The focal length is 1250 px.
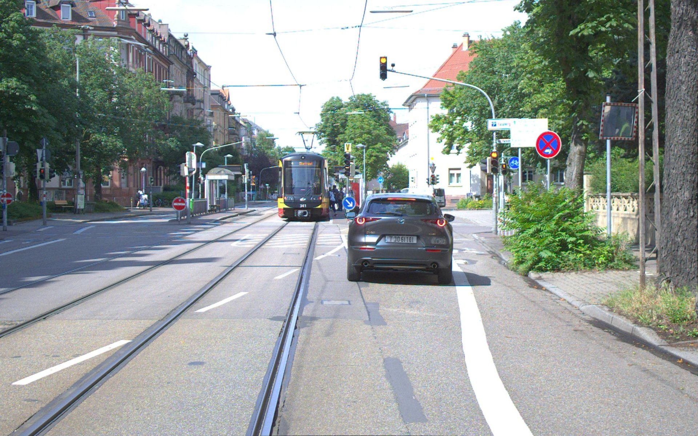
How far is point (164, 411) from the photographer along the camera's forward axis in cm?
875

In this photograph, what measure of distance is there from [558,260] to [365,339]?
11.9 metres

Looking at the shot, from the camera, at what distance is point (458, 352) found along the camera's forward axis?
1219cm

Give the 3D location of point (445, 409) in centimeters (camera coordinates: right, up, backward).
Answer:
(71, -138, -885)

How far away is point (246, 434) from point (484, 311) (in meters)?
9.08

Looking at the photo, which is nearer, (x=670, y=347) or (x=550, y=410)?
(x=550, y=410)

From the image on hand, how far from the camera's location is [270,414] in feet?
28.8

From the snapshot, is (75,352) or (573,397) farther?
(75,352)

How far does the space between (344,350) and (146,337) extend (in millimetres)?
2312

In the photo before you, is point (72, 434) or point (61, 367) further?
point (61, 367)

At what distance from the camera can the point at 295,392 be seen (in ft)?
31.7

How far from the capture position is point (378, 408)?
29.3 feet

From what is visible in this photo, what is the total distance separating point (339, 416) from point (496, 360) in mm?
3240

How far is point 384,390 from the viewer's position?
9743 mm

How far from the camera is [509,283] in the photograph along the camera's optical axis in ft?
73.3

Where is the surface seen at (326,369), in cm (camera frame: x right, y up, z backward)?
(-18, -135, -1085)

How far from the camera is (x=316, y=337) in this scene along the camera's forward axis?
13.4m

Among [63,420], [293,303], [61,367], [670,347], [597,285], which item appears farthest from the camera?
[597,285]

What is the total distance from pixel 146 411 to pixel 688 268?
29.4 feet

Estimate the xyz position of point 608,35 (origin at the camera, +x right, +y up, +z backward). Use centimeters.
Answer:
(536, 362, -2548)

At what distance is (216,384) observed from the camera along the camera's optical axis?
9.96 metres

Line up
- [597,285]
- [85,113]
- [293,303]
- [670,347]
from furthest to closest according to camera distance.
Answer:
[85,113] > [597,285] > [293,303] > [670,347]

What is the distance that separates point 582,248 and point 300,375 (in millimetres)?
14923
